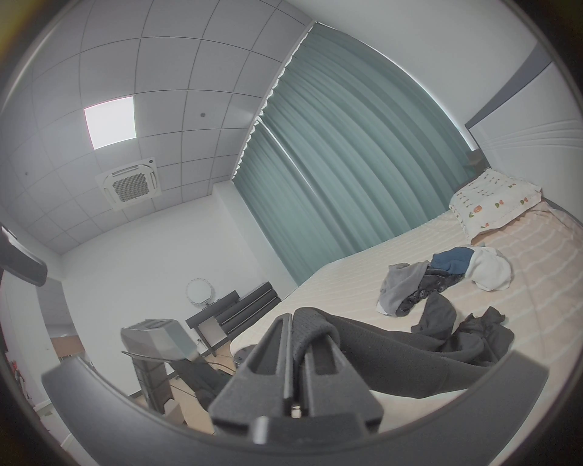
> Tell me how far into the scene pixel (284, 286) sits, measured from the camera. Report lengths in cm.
The depth is 309.0 cm.
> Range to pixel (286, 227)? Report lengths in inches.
That's 107.2 in.
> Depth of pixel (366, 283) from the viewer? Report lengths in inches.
Estimated at 34.3 in.
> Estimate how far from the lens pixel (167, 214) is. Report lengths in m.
Close to 2.738 m.
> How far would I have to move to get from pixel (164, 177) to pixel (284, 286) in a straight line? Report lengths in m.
That's roughly 2.982 m.
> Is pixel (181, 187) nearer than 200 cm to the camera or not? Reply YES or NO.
NO
